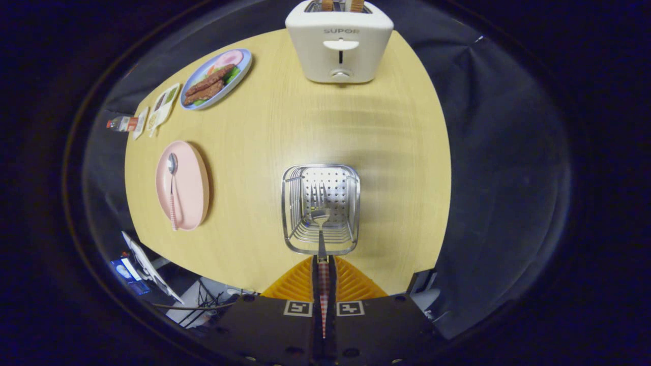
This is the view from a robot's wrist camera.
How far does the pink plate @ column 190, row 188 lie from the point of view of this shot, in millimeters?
254 mm.
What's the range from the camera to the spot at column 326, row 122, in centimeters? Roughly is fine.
25 cm.
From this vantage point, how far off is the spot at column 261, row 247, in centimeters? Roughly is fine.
26 cm.
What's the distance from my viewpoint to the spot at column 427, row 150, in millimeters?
244 mm.
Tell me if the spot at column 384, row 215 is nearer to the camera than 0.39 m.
Yes.
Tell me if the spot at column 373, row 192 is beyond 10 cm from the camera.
Yes.
